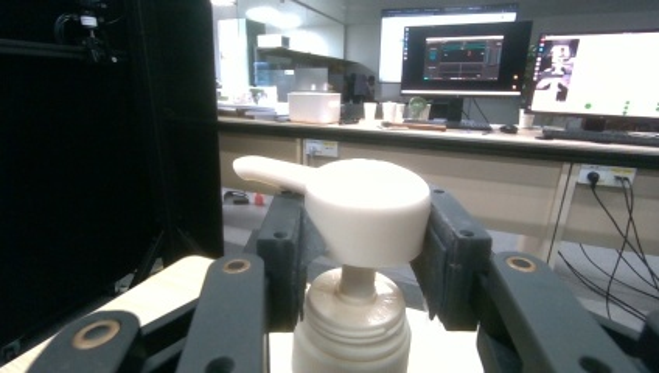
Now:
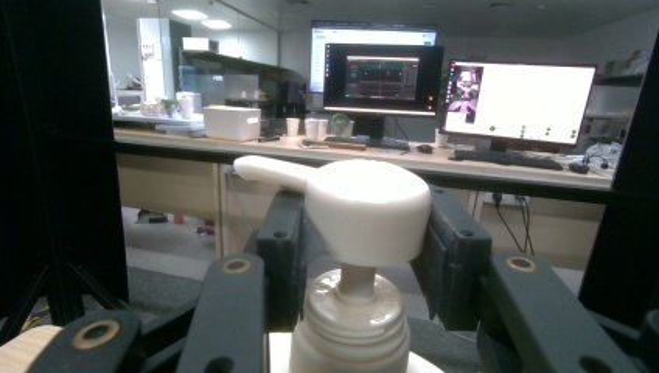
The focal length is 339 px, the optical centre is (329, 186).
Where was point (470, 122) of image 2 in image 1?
[561, 99]
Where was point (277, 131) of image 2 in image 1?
[354, 116]
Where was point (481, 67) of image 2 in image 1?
[576, 40]
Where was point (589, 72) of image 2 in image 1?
out of view
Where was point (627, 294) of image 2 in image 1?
out of view
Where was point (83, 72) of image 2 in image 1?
[195, 61]
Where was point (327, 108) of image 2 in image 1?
[404, 91]
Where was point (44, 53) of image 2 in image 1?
[166, 47]
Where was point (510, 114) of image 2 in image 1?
[610, 89]
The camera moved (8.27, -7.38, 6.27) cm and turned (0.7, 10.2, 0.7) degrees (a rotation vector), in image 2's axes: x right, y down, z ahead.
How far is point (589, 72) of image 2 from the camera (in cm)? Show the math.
Match in image 1: out of view, so can't triangulate
Estimated depth ≈ 145.5 cm
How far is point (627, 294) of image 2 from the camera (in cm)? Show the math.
Match in image 1: out of view, so can't triangulate
Estimated depth ≈ 104.1 cm
